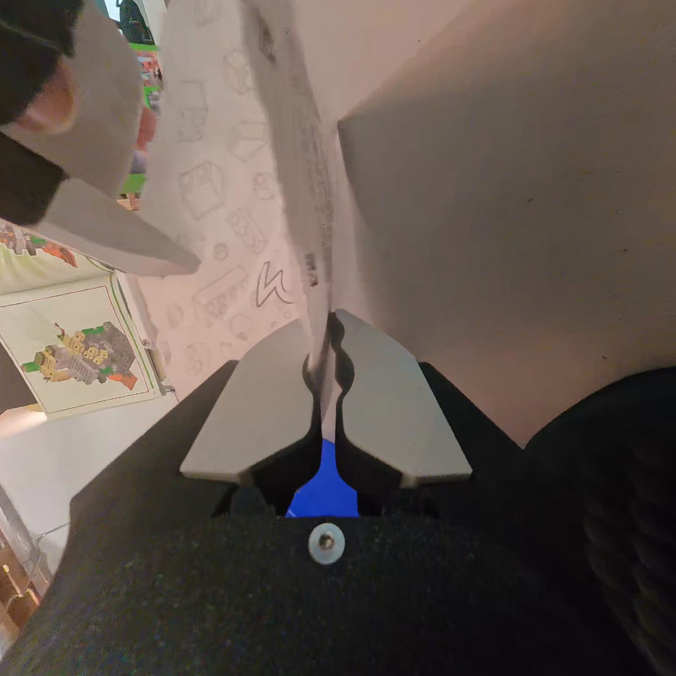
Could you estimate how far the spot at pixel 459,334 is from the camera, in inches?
7.4 inches

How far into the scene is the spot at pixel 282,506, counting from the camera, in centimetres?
9.1 centimetres

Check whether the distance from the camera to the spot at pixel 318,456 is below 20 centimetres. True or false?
true

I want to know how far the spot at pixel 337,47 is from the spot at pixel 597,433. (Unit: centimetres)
26.1 centimetres

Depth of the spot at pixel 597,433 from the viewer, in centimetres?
12.6 centimetres

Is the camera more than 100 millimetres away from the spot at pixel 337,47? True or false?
true

